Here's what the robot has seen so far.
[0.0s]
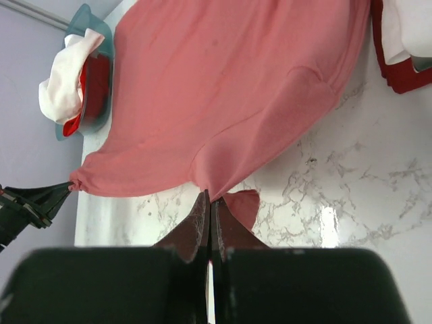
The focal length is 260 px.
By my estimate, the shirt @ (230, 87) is 383 millimeters from the camera.
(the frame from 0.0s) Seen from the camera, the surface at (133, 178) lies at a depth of 497 millimeters.
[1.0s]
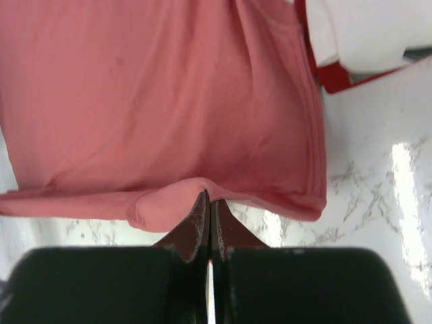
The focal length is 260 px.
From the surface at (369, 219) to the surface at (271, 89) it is 139 millimeters.
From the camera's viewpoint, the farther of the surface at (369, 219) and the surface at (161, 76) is the surface at (161, 76).
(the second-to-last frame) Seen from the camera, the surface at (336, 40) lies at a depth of 236 millimeters.
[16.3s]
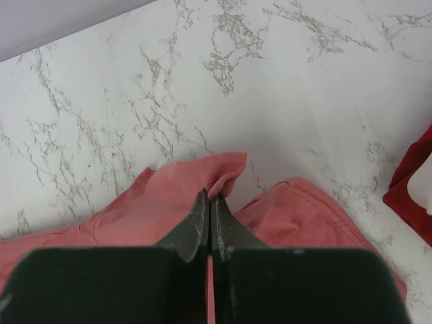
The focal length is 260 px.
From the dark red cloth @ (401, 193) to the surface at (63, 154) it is 365 millimeters.
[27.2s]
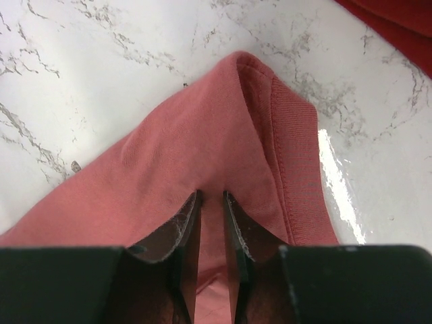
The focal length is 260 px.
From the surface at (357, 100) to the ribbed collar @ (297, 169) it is 44 millimeters.
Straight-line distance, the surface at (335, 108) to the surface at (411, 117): 34 millimeters.
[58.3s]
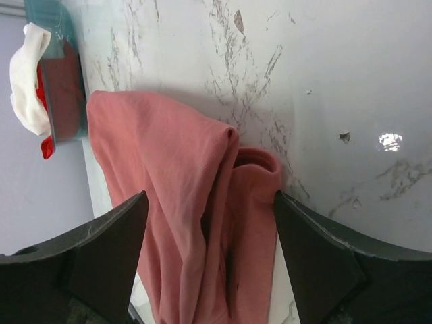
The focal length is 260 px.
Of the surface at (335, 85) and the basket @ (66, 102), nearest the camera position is the surface at (335, 85).
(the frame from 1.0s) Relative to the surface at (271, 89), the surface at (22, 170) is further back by 291 millimeters.
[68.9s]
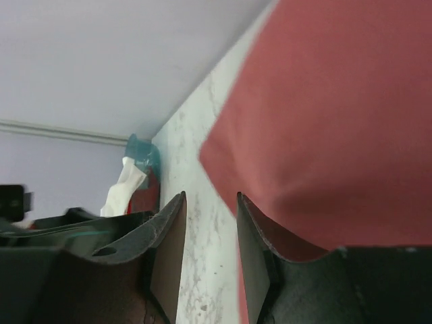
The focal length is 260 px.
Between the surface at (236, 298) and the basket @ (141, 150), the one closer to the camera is the surface at (236, 298).
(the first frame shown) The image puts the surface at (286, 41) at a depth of 315 millimeters.
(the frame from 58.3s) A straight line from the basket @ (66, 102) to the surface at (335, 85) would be 589 millimeters long.
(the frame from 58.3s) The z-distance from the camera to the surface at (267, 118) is 151 millimeters.
